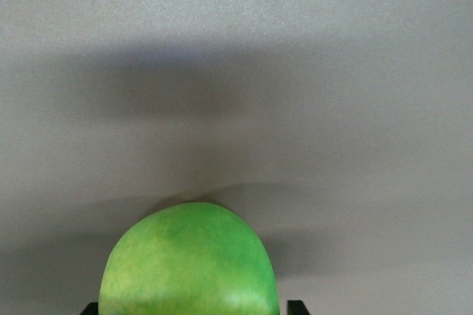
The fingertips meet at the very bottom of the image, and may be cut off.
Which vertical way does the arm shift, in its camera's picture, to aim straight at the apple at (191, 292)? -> Up
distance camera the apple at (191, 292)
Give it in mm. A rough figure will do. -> Roughly 110 mm
